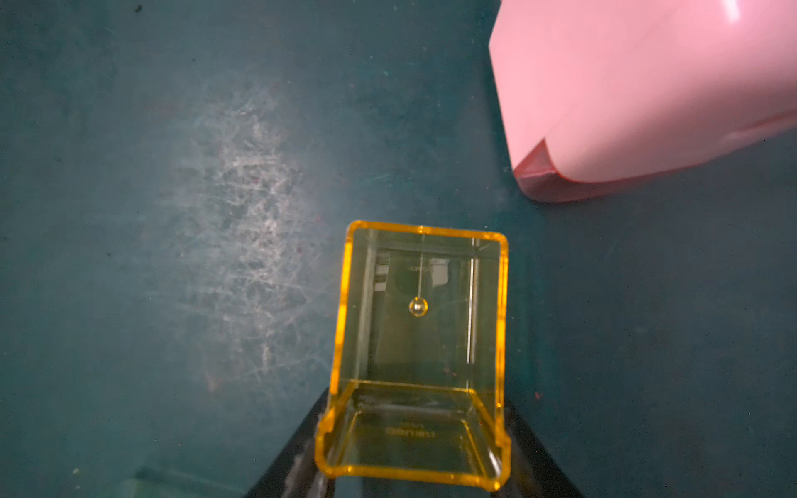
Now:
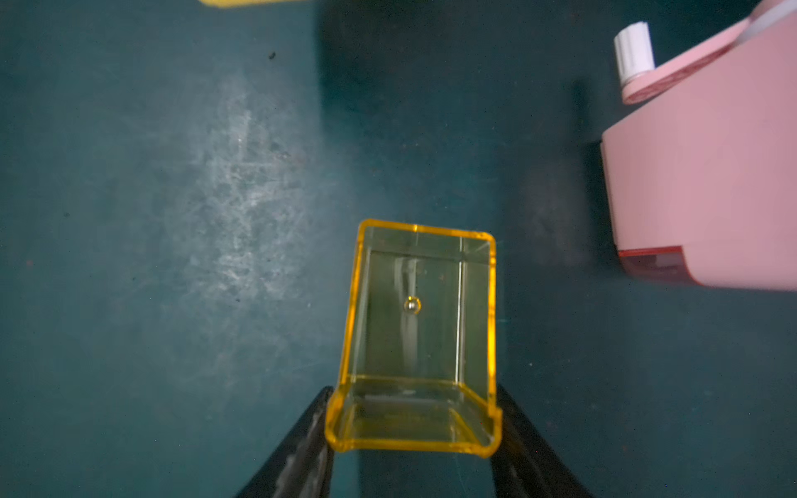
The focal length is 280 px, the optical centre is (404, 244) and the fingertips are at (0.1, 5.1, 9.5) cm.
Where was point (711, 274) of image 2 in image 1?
[570, 161]
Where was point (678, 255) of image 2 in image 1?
[545, 152]
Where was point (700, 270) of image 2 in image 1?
[561, 160]
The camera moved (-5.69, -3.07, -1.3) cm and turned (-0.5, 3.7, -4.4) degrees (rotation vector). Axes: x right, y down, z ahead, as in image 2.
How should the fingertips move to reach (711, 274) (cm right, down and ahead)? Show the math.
Match in image 1: (570, 161)
Lens distortion: small
With the camera's turn undone = (570, 161) rotated by (0.5, -3.7, 4.4) degrees = (552, 173)
Parallax in x = 552 - 711 = -159 px
Pixels from centre = 552 - 404 = 148 px
Depth = (focal length * move right - pixels from centre * move ahead) / parallax = (280 * (-5.69) - 148 * (-1.3)) / (-159) = (-1593.2 - (-192.4)) / (-159) = -1400.8 / (-159) = 8.8 cm
Right of the camera = (x - centre x) * depth / focal length = (711 - 404) * 8.8 / 280 = 9.6 cm
Down from the camera = (y - centre y) * depth / focal length = (274 - 244) * 8.8 / 280 = 0.9 cm
From the fingertips = (right, down, depth) - fingertips = (9.6, 0.9, 8.8) - (0.1, 5.1, 9.5) = (9.5, -4.2, -0.7) cm
Would the fingertips close on that exact spot? no
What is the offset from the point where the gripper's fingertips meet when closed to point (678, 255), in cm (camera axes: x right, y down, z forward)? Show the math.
Match in image 1: (545, 152)
Lens distortion: small
With the camera's turn undone = (545, 152) rotated by (0.5, -3.7, 4.4) degrees = (530, 162)
Parallax in x = 530 - 678 = -148 px
Pixels from centre = 530 - 404 = 126 px
Depth = (focal length * move right - pixels from centre * move ahead) / parallax = (280 * (-5.69) - 126 * (-1.3)) / (-148) = (-1593.2 - (-163.8)) / (-148) = -1429.4 / (-148) = 9.7 cm
Right of the camera = (x - centre x) * depth / focal length = (678 - 404) * 9.7 / 280 = 9.5 cm
Down from the camera = (y - centre y) * depth / focal length = (255 - 244) * 9.7 / 280 = 0.4 cm
From the fingertips = (right, down, depth) - fingertips = (9.5, 0.4, 9.7) - (0.1, 5.1, 9.5) = (9.4, -4.7, 0.2) cm
Would the fingertips close on that exact spot? no
